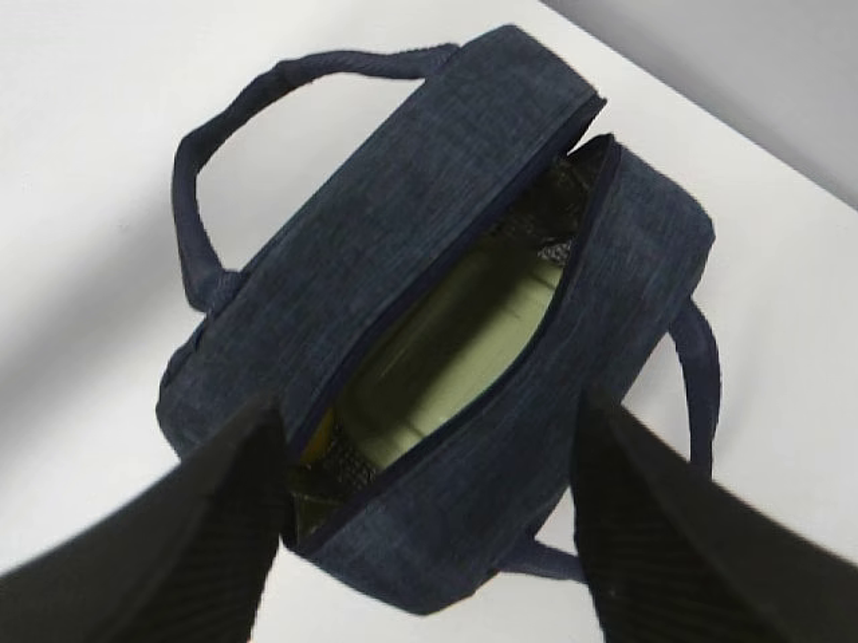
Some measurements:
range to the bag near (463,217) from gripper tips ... 0.119 m.
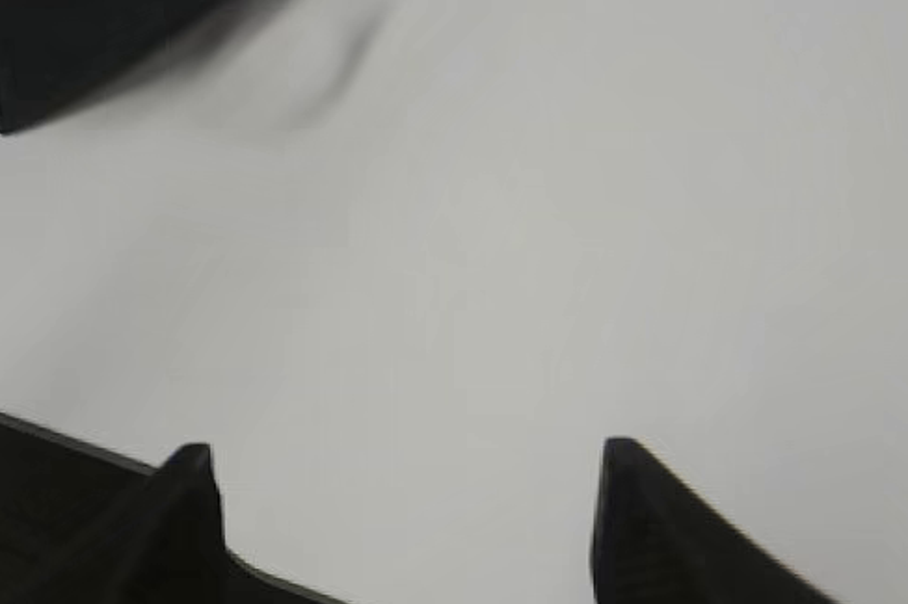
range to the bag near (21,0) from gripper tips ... 0.396 m.
